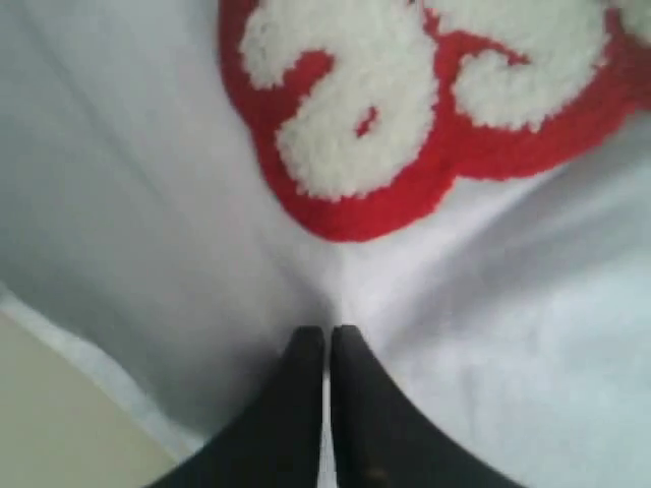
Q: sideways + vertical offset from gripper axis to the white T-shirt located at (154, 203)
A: 3.9 centimeters left, then 3.9 centimeters up
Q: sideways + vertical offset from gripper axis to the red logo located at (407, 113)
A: 1.6 centimeters right, then 5.9 centimeters up
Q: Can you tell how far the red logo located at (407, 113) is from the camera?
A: 10.6 centimeters
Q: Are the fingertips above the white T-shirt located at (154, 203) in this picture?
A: no
